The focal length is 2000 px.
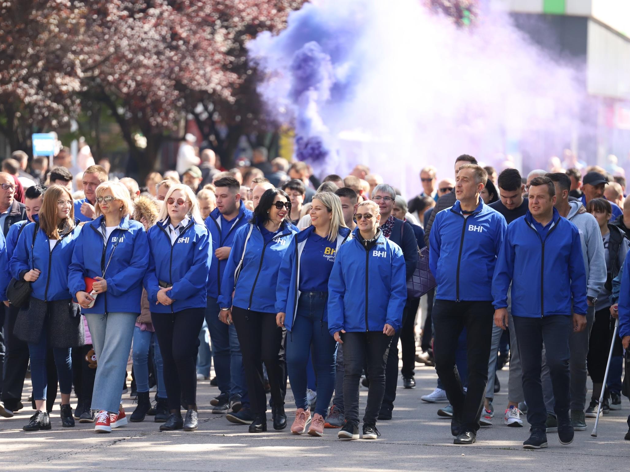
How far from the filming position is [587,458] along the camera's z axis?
14.5 meters

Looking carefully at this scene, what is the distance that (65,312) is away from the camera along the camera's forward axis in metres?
16.8

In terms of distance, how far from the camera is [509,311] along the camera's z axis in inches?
689

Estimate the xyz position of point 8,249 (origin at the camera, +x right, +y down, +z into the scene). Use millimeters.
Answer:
(-2708, 124, 17715)

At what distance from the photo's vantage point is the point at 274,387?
16.6 metres

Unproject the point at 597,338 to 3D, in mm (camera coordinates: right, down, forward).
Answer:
(2640, 955, 18692)

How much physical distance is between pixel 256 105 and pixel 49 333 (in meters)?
37.4

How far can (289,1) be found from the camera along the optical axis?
5082cm

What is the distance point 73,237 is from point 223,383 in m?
2.58

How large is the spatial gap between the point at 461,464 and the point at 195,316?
3327mm

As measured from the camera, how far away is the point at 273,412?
1683 cm

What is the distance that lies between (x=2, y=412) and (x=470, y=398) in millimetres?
4547

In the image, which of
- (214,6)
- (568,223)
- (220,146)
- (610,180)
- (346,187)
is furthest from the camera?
(220,146)

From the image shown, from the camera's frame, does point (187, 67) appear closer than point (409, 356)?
No

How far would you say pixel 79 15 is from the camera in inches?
1521

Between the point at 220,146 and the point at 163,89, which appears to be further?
the point at 220,146

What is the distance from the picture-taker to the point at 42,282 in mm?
16823

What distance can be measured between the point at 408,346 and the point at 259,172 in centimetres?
537

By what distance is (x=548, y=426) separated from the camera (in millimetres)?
16648

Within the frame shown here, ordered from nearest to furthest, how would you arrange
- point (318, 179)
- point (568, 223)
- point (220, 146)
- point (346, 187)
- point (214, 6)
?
point (568, 223) → point (346, 187) → point (318, 179) → point (214, 6) → point (220, 146)

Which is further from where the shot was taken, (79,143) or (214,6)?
(79,143)

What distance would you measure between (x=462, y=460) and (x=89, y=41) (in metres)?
26.2

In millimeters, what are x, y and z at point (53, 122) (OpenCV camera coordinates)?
(-5484, -2389, 42025)
